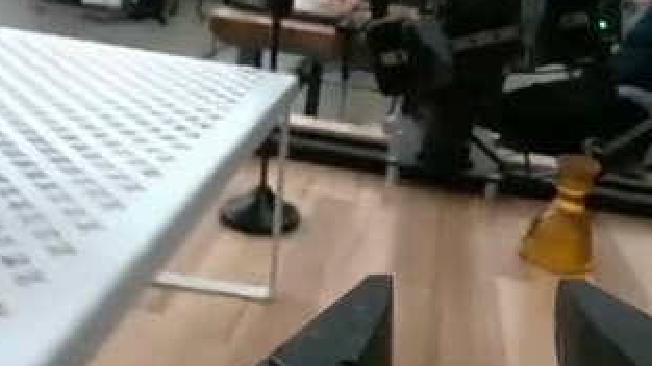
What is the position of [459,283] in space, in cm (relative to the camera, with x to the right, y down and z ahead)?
(11.4, 8.6, 56.3)

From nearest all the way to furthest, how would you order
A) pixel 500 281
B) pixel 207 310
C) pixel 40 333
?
pixel 40 333 → pixel 207 310 → pixel 500 281

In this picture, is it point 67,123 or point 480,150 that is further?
point 480,150

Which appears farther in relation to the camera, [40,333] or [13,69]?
[13,69]

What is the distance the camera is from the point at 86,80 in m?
0.38

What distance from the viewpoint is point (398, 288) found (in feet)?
1.78

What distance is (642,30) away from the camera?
1.70 metres

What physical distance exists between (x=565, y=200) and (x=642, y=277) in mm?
108

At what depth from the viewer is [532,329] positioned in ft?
1.43

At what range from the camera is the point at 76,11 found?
4.13 m

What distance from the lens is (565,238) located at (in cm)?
61.6

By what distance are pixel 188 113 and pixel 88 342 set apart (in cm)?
18.9

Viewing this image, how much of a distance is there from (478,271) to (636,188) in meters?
0.37

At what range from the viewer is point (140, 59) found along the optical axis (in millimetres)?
447

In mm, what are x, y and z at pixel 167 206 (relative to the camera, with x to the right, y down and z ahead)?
(-52, 8, 237)

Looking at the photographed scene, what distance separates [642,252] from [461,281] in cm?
25.0

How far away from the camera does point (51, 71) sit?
0.39m

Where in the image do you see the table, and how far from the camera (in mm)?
[471, 323], 438 mm
